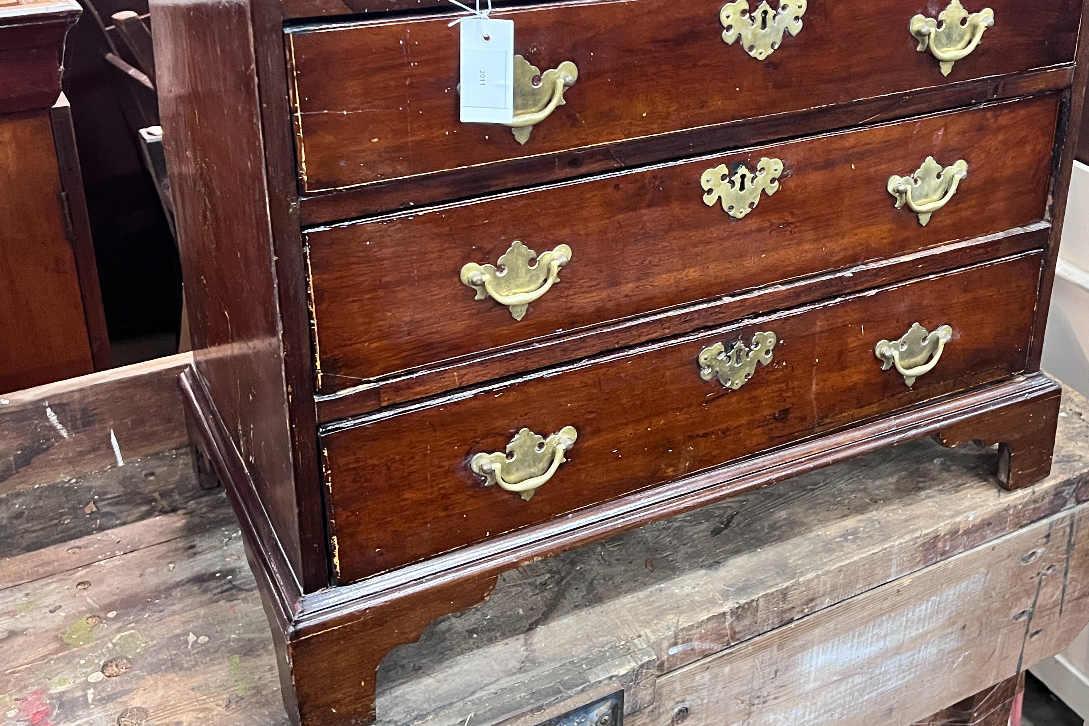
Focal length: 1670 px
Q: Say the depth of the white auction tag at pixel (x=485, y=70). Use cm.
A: about 134.5 centimetres
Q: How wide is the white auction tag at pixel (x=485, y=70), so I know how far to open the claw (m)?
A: about 0.043 metres
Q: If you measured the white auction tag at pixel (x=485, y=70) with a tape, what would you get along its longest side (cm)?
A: about 8.3 centimetres
